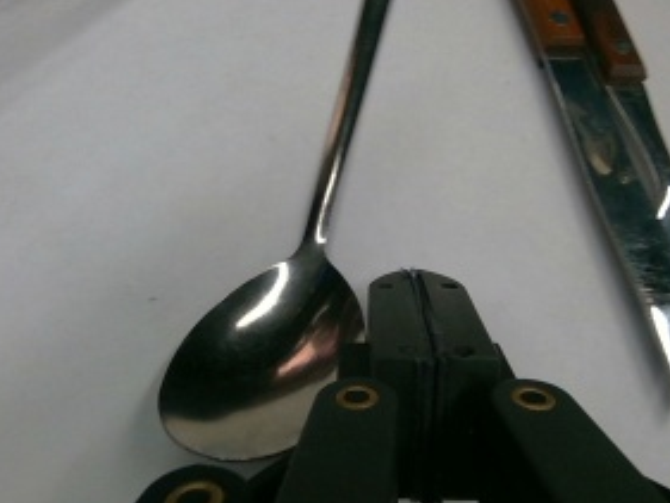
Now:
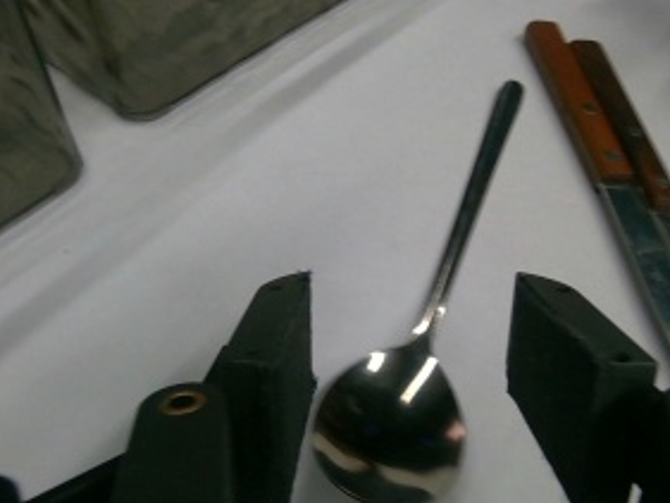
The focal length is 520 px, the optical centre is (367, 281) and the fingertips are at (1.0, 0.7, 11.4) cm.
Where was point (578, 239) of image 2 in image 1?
[514, 125]
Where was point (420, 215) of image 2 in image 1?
[310, 102]
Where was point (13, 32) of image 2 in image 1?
out of view
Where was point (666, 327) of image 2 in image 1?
[609, 226]
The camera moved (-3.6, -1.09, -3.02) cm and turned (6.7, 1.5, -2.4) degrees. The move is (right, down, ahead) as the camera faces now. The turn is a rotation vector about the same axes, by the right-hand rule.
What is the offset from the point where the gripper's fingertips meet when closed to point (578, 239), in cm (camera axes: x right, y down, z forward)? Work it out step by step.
Match in image 1: (514, 125)
Lens distortion: small
Without the rotation = (514, 125) rotated by (-6.7, -1.5, 2.4) degrees = (501, 196)
Shift in x = 501 - 578 = -77 px
Pixels from centre = 501 - 367 = 134 px
Depth = (focal length * move right - pixels from centre * move ahead) / shift = (520 * (-3.6) - 134 * (-3.02)) / (-77) = (-1872 - (-404.68)) / (-77) = -1467.32 / (-77) = 19.1 cm
Right of the camera = (x - centre x) * depth / focal length = (578 - 367) * 19.1 / 520 = 7.8 cm
Down from the camera = (y - centre y) * depth / focal length = (239 - 281) * 19.1 / 520 = -1.5 cm
Offset = (right, down, depth) - fingertips = (7.8, -1.5, 19.1) - (1.0, 0.7, 11.4) = (6.8, -2.2, 7.7) cm
Between the fingers? no
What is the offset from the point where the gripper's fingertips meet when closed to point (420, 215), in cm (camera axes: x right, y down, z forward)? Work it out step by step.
Match in image 1: (310, 102)
Lens distortion: small
Without the rotation = (310, 102) rotated by (-6.7, -1.5, 2.4) degrees = (304, 165)
Shift in x = 304 - 420 = -116 px
Pixels from centre = 304 - 367 = -63 px
Depth = (focal length * move right - pixels from centre * move ahead) / shift = (520 * (-3.6) - (-63) * (-3.02)) / (-116) = (-1872 - 190.26) / (-116) = -2062.26 / (-116) = 17.8 cm
Right of the camera = (x - centre x) * depth / focal length = (420 - 367) * 17.8 / 520 = 1.8 cm
Down from the camera = (y - centre y) * depth / focal length = (215 - 281) * 17.8 / 520 = -2.3 cm
Offset = (right, down, depth) - fingertips = (1.8, -2.3, 17.8) - (1.0, 0.7, 11.4) = (0.8, -3.0, 6.4) cm
Between the fingers? no
